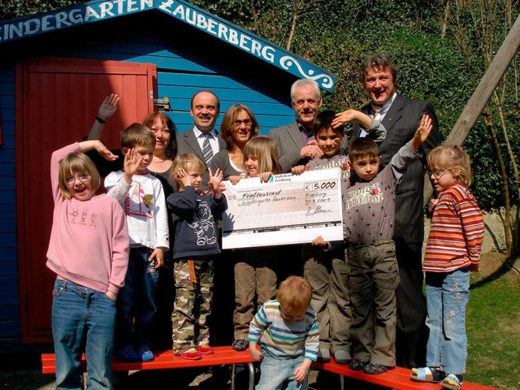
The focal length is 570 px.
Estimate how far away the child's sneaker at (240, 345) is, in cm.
463.7
